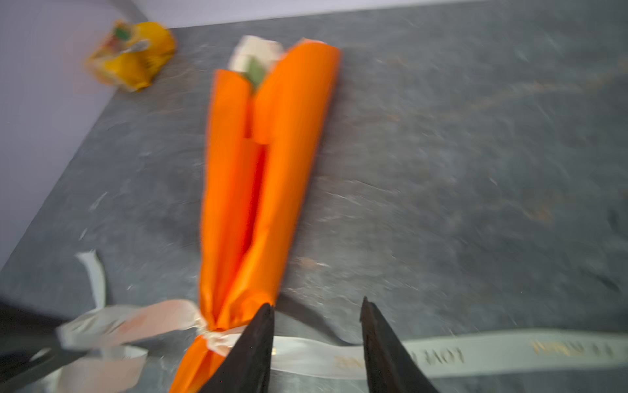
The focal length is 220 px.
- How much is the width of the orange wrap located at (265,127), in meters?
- 0.109 m wide.
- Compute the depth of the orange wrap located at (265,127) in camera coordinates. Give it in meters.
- I'd estimate 0.261 m.
